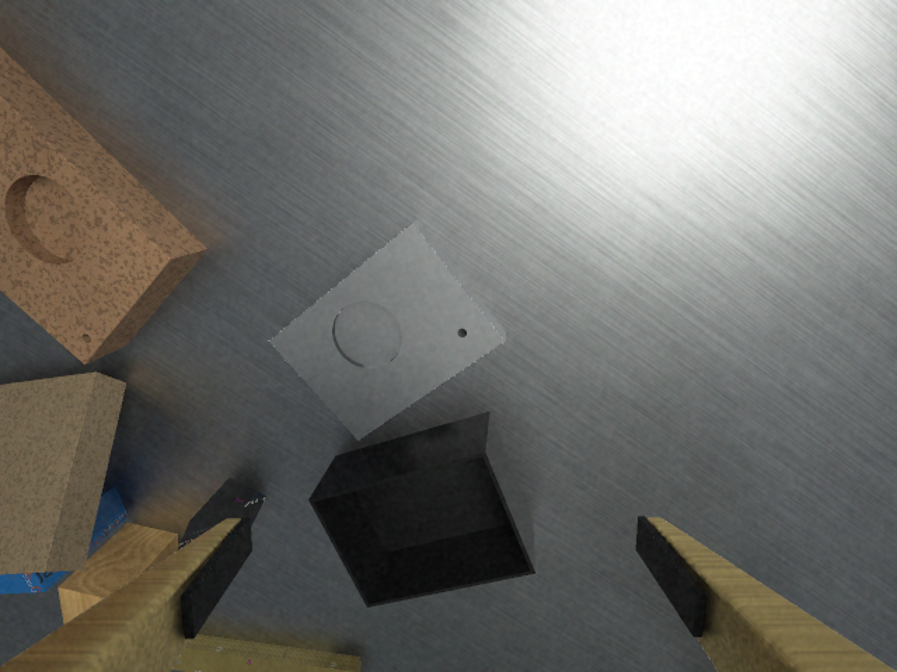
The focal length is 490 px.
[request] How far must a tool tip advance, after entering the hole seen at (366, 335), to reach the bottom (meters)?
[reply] 0.005
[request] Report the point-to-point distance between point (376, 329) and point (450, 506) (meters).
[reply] 0.149
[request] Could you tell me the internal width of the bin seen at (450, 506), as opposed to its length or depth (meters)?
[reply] 0.089
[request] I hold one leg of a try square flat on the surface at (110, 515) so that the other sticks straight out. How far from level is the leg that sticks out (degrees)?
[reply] 0
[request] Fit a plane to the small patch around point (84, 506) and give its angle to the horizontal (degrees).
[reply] 90
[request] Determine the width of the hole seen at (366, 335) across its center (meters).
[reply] 0.046
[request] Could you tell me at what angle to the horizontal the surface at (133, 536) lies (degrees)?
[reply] 90
